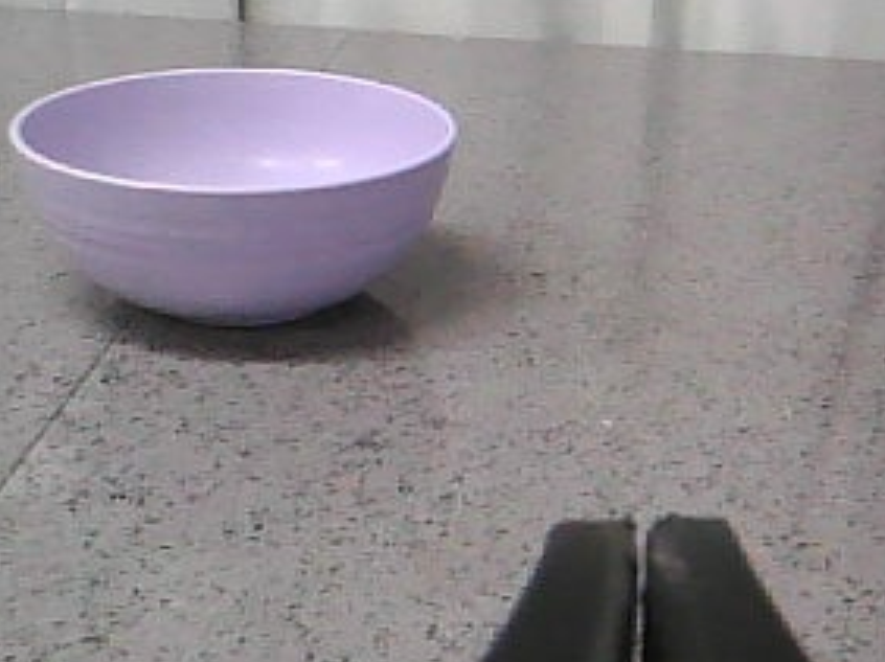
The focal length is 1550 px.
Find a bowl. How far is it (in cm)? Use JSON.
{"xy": [233, 192], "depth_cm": 42.8}
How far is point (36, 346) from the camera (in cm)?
46.1
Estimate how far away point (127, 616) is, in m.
0.339
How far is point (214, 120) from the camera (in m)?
0.543
